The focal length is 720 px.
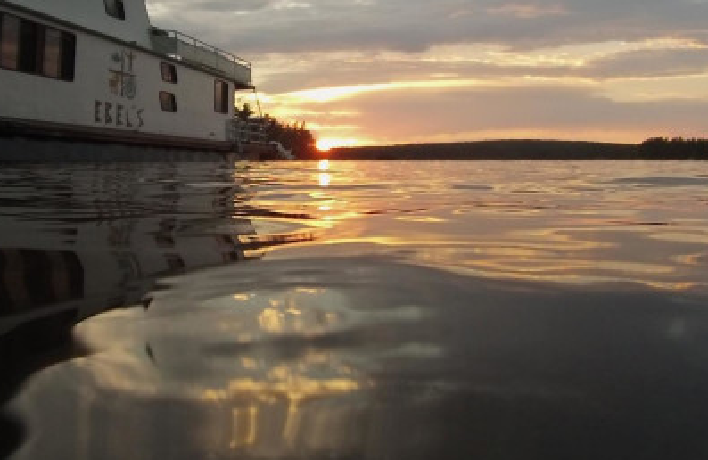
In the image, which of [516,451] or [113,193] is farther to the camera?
[113,193]

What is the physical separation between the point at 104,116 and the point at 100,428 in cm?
1447

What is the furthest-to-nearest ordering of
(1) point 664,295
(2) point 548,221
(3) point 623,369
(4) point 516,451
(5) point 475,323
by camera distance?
(2) point 548,221
(1) point 664,295
(5) point 475,323
(3) point 623,369
(4) point 516,451

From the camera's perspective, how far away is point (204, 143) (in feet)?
60.5

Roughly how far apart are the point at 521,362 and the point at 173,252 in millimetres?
1509

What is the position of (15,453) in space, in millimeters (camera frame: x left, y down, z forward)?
(399, 261, 840)

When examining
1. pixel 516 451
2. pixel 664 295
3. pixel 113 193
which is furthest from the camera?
pixel 113 193

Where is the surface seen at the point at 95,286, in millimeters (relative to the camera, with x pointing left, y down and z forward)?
(660, 140, 1799)

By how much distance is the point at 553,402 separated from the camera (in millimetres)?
1071

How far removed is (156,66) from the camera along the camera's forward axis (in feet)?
53.1

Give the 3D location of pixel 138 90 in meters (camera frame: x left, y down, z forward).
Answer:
(4.83, -3.13, 15.48)

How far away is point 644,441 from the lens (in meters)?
0.95

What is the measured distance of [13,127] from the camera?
1140cm

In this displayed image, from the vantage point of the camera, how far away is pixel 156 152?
15938mm

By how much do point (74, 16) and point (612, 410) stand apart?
47.6ft

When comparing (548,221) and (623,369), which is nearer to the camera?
(623,369)

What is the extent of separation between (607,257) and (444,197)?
359cm

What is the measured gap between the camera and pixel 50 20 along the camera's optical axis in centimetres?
1232

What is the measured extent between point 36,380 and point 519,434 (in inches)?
27.4

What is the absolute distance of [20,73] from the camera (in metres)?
11.9

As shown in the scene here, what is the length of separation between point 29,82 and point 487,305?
1239 centimetres

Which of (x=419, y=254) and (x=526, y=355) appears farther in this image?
(x=419, y=254)

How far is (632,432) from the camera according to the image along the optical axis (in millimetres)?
975
